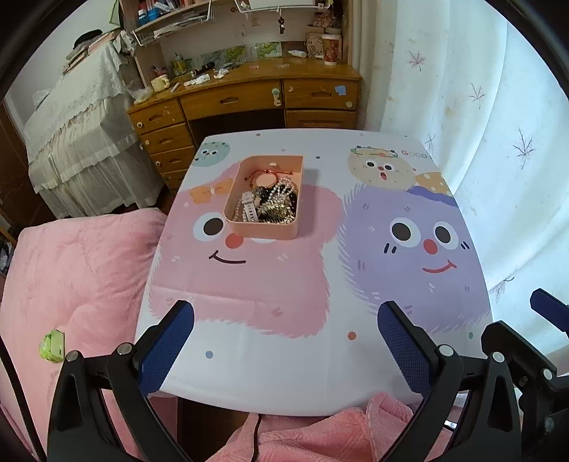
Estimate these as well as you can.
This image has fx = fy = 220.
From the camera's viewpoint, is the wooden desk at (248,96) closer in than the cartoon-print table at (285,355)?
no
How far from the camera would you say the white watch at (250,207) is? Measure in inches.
14.0 in
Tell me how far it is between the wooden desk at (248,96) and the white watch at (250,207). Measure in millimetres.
756 mm
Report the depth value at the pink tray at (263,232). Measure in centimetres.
36.7 cm
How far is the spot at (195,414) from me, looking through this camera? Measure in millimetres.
642 mm
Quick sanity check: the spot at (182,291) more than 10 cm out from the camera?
yes
